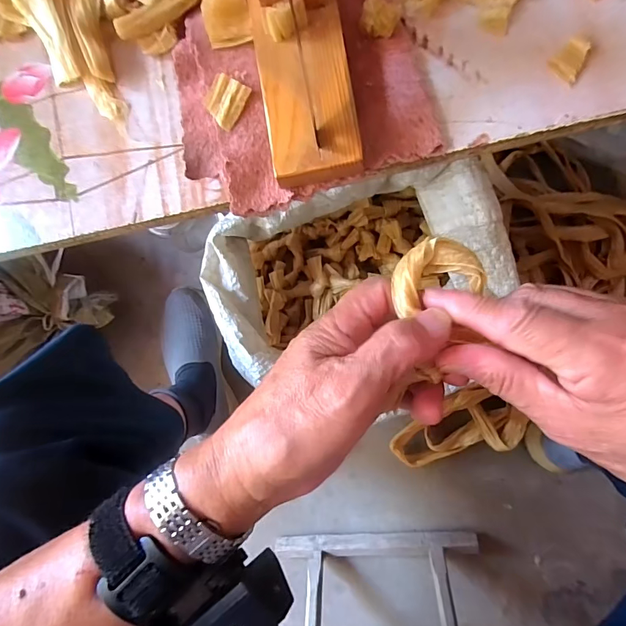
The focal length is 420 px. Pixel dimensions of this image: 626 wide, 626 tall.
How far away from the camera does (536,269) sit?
630 mm

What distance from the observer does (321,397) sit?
0.624 ft

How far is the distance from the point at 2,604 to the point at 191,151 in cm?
24.4

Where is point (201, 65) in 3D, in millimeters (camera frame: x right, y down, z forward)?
(-63, -141, 237)

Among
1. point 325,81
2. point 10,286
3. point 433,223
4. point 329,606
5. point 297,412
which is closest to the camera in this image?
point 297,412

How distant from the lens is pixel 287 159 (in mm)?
213

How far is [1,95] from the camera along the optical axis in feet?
0.854

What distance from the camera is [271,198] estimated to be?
23.4 centimetres

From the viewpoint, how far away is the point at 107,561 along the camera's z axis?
0.194m

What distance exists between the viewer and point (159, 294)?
0.757 m

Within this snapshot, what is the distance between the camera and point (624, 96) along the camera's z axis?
0.215m

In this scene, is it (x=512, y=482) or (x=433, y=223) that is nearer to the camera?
(x=433, y=223)

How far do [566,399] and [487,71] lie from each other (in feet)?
0.574

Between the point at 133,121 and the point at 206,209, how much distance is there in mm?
70

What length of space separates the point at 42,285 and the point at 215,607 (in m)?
0.577

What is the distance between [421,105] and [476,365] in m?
0.139

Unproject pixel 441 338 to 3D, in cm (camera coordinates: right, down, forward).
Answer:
(6.2, 1.2, 20.2)

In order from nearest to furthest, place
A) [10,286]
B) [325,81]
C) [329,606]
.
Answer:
[325,81], [10,286], [329,606]

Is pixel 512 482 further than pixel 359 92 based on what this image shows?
Yes

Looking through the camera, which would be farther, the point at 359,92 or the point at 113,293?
the point at 113,293

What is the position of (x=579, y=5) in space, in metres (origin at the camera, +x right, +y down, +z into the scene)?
(0.141, -0.162, 0.220)

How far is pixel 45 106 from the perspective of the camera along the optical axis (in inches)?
10.07

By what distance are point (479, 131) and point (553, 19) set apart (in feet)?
0.230
